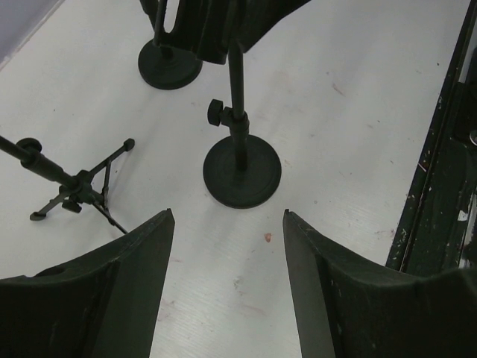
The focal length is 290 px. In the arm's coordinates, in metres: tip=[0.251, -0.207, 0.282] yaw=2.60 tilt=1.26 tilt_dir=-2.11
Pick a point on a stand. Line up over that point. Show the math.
Stand: at (242, 165)
Going straight down, the gripper lands at: (243, 270)
Offset right in the image ~ 0.000 m
Offset up in the image ~ 0.138 m
Image right, in the arm's axes = (cos(yaw), sin(yaw)) = (cos(2.60), sin(2.60)) = (-0.857, 0.516)
Image up, in the arm's axes = (-sin(yaw), cos(yaw)) = (-0.516, -0.857)
Move = offset right * image right + offset up * image up = 0.000 * (-0.857, 0.516) + 0.138 * (-0.516, -0.857) = (-0.071, -0.118) m
Goal = tip + move = (0.251, -0.207) + (-0.071, -0.118) = (0.180, -0.325) m
Length of the move = sqrt((-0.071)**2 + (-0.118)**2) = 0.138 m
Lined up before moving (within 0.02 m)? 0.138 >= 0.02, so no
